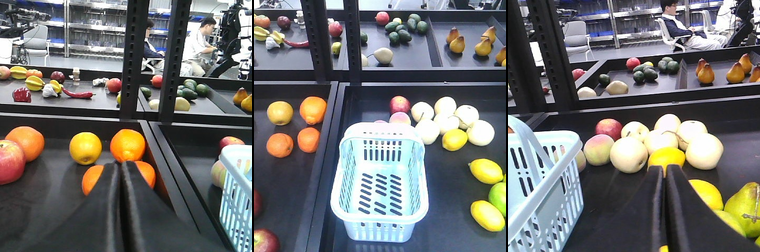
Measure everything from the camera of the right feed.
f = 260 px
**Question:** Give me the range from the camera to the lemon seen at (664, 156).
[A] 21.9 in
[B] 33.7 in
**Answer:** A

